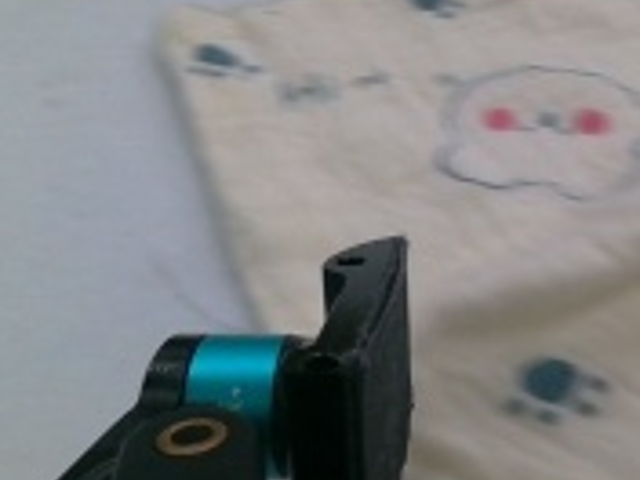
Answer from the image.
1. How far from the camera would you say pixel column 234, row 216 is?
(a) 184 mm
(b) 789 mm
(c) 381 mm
a
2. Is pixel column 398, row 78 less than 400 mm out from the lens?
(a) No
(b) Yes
b
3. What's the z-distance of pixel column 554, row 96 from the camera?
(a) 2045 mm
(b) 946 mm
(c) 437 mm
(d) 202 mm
d
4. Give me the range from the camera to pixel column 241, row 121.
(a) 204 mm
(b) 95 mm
a
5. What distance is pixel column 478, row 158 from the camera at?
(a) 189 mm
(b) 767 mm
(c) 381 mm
a
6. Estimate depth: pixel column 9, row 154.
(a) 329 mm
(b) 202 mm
b
